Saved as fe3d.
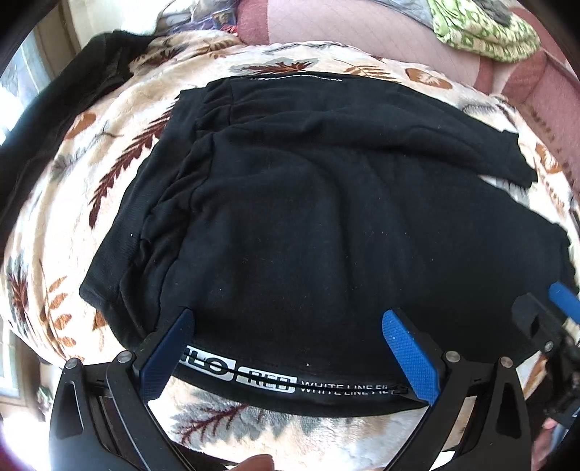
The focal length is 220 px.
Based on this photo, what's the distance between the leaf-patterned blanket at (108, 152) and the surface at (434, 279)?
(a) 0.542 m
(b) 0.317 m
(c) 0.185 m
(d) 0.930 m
b
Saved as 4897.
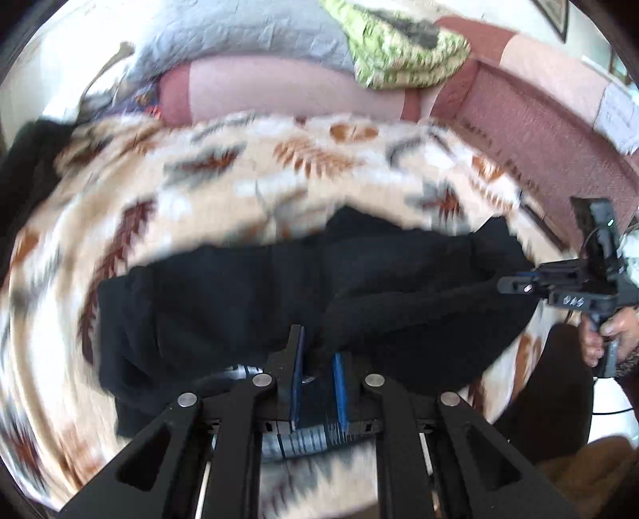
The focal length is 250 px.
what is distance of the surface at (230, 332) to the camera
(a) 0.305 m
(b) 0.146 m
b
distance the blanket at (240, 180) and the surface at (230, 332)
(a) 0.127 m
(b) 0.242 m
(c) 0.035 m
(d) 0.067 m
b
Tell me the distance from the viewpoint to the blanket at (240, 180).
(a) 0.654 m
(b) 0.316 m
b
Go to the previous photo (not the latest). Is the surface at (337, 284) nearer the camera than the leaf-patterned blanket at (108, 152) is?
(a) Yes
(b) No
a
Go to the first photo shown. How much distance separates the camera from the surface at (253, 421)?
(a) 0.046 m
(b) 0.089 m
b
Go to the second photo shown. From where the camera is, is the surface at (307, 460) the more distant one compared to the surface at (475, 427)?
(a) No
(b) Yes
b
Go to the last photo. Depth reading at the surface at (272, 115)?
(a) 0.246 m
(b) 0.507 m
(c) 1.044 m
b
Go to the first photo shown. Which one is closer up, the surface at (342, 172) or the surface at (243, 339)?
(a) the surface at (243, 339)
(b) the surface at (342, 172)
a
